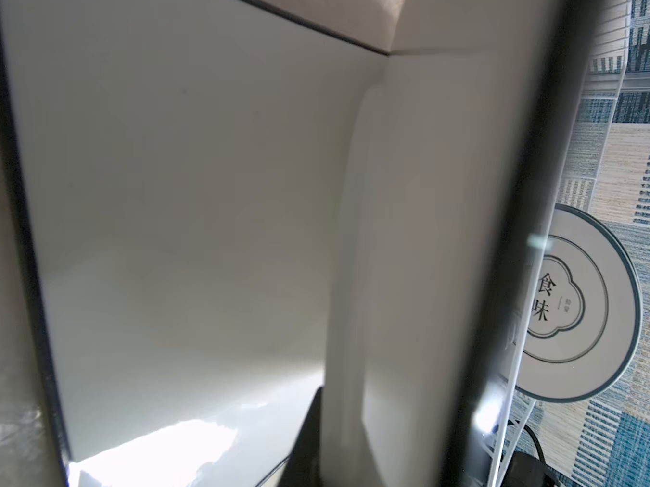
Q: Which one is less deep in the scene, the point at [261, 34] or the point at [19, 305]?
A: The point at [19, 305]
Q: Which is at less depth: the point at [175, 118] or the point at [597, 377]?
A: The point at [175, 118]
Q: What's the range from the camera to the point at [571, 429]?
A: ~787mm
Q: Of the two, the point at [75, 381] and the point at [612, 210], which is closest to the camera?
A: The point at [75, 381]
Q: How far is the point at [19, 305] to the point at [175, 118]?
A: ~82mm
